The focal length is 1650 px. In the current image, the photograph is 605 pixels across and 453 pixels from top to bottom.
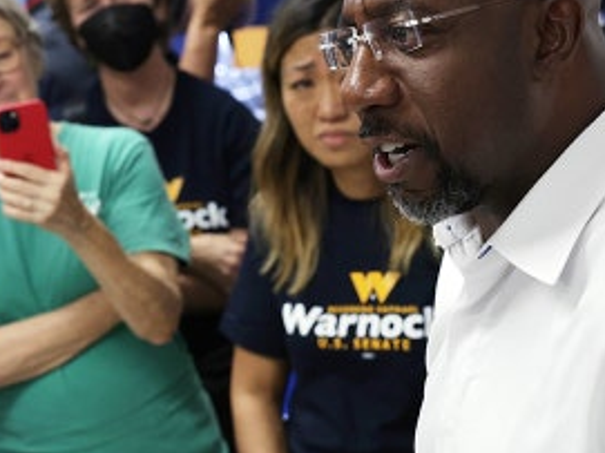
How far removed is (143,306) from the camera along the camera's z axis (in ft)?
9.61

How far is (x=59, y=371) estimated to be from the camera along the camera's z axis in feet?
9.88

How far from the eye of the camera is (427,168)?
1424 mm

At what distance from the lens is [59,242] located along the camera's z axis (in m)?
3.02

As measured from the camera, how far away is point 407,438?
2.78m

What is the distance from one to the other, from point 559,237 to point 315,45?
1608 millimetres

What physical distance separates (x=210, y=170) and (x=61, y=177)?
66 cm

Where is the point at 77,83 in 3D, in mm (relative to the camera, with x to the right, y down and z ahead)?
(-508, -322, 3695)

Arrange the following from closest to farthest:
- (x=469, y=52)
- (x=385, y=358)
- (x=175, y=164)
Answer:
(x=469, y=52) < (x=385, y=358) < (x=175, y=164)

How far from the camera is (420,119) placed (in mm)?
1412

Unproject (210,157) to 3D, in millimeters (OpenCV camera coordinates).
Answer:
(-193, -146, 3463)

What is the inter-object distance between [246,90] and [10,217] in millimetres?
2174

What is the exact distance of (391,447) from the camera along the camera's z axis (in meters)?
2.78

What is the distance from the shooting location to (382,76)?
1419 millimetres

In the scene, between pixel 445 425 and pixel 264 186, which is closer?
pixel 445 425

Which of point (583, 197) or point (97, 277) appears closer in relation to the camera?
point (583, 197)

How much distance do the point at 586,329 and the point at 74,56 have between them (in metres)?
2.58

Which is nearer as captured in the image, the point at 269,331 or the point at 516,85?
the point at 516,85

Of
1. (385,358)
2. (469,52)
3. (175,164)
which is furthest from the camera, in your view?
(175,164)

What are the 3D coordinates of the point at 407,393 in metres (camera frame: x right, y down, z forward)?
(0.17, 0.28, 2.76)

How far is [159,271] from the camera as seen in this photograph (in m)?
2.98

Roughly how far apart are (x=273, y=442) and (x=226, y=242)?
0.54m

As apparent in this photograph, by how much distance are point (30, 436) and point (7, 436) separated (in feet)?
0.20
